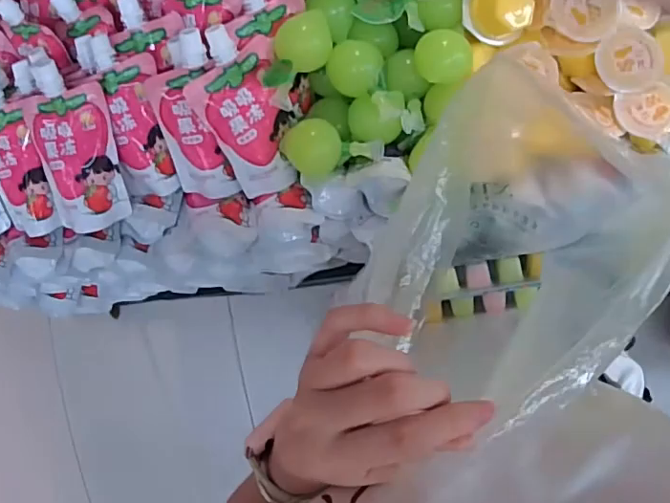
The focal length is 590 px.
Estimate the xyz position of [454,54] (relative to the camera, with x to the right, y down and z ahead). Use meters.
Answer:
(0.090, -0.149, 0.420)

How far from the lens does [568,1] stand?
395 mm

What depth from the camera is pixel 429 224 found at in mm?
268

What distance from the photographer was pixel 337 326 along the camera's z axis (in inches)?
10.23

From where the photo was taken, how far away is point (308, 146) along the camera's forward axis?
449mm

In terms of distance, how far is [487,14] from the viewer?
422 mm

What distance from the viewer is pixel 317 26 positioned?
422mm

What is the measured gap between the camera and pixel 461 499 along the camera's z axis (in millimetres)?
258

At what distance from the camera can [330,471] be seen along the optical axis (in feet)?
0.807

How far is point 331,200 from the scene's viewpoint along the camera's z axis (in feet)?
1.531
